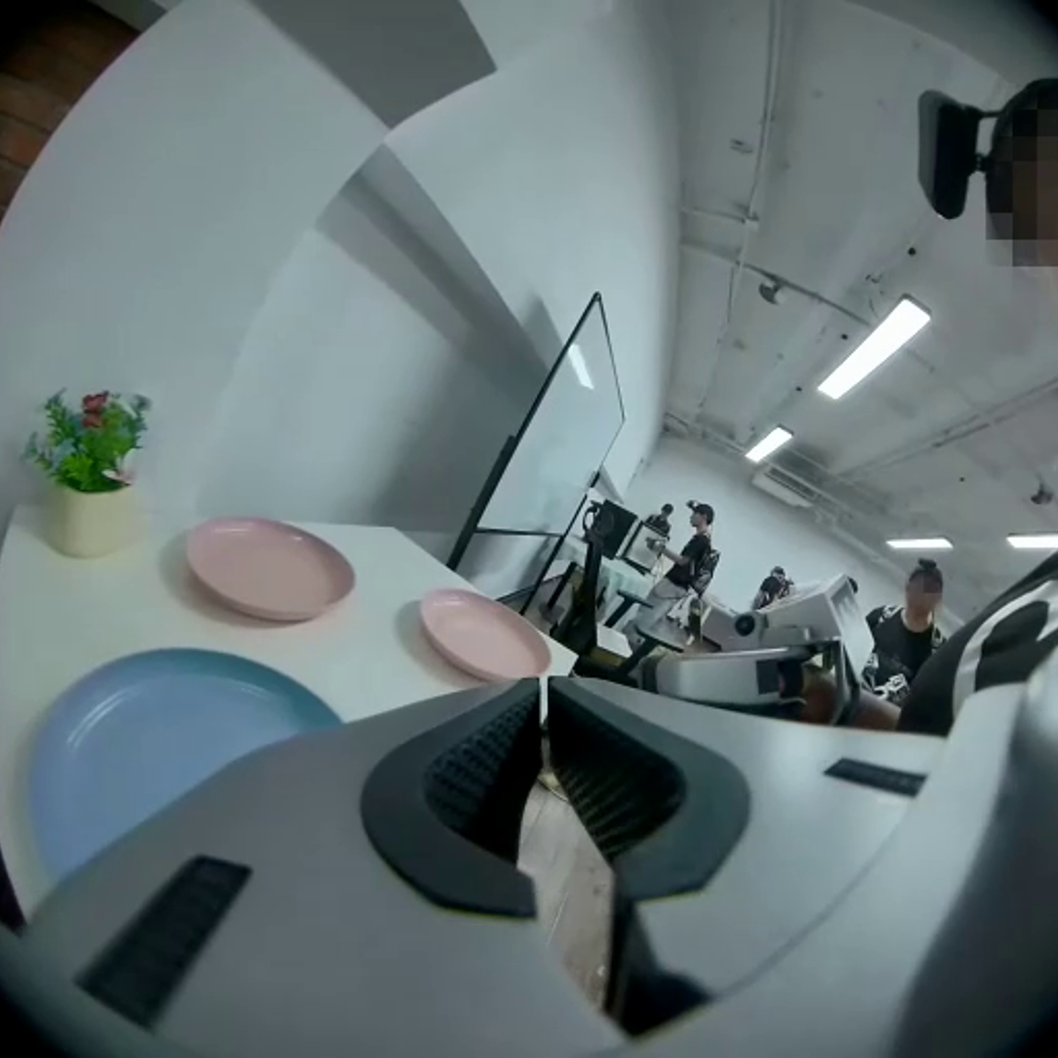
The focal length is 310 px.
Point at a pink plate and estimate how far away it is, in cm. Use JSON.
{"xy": [474, 629], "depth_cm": 56.8}
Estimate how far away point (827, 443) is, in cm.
318.1
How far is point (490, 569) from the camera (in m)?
2.12
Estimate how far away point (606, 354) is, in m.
1.24
